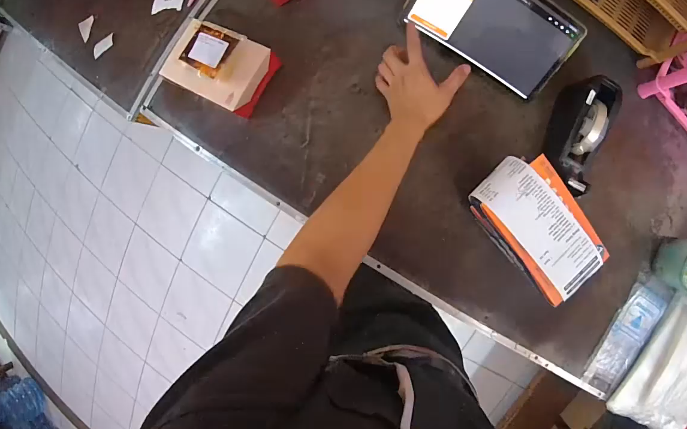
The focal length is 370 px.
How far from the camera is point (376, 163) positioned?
16.84 inches

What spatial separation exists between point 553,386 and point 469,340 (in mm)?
418

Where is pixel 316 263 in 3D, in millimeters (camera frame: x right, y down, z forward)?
(-25, 45, 337)

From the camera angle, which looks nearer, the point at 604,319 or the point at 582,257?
the point at 582,257

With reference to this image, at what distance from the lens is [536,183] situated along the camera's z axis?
0.413m

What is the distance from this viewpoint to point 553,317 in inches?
21.05

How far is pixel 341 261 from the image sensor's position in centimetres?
35.2

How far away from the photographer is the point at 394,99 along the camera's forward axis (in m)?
0.496

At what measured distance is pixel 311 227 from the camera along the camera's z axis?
1.145ft

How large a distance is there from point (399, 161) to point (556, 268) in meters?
0.243

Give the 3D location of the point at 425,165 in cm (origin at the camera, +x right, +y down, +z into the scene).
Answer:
(12.5, -7.7, 55.6)

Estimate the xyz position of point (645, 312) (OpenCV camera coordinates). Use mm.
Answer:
(557, 180, 497)

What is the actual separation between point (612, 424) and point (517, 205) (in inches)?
48.73

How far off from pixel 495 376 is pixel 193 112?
1.423 metres

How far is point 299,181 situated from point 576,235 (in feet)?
1.345

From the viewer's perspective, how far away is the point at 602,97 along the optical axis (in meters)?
0.425

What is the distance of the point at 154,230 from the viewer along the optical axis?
149.5 centimetres

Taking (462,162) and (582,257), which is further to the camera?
(462,162)

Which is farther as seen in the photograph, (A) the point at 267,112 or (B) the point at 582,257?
(A) the point at 267,112

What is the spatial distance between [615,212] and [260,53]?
0.649 metres

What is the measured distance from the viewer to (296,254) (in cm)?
33.8
